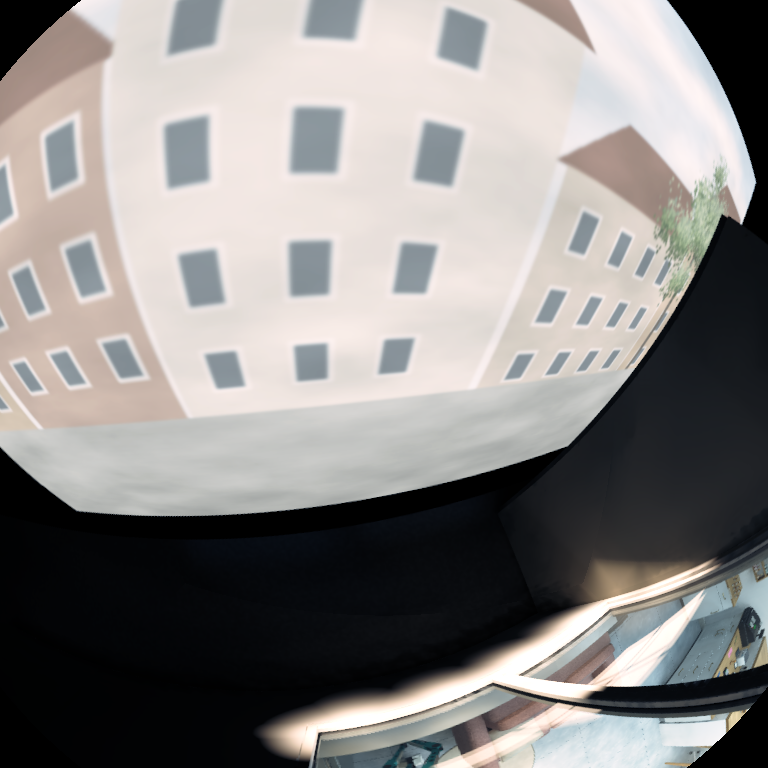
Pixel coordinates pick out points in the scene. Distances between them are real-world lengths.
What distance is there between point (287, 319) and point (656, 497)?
2026 millimetres

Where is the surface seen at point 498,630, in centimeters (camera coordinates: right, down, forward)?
(96.5, 207.7, 173.7)

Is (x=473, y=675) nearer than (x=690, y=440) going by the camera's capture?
No

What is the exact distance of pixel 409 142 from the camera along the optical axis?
26.92 inches

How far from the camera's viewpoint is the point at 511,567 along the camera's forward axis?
2.16 metres

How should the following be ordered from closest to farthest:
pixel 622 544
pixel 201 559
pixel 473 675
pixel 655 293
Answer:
1. pixel 473 675
2. pixel 622 544
3. pixel 655 293
4. pixel 201 559

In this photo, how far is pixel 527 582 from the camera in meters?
2.02

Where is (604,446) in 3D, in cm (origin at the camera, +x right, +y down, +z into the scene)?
(133.7, 37.9, 141.2)

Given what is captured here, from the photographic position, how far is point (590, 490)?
4.927ft

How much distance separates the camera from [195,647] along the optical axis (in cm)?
129.0

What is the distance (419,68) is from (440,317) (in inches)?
38.84

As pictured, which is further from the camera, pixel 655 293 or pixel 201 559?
pixel 201 559

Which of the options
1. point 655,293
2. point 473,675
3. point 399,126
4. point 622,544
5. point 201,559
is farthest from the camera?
point 201,559

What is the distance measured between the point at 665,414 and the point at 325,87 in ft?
6.33

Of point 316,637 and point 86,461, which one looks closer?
point 86,461

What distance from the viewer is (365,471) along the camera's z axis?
84.91 inches

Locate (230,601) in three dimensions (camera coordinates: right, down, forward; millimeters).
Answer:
(-1214, 1721, 1661)

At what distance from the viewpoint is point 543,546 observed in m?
1.89

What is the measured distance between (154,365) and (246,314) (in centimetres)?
51.2

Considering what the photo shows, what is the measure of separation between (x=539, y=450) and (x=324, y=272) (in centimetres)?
311.5

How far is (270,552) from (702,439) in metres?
2.96

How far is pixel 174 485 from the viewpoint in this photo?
1709mm

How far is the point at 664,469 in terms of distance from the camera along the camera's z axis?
39.10 inches
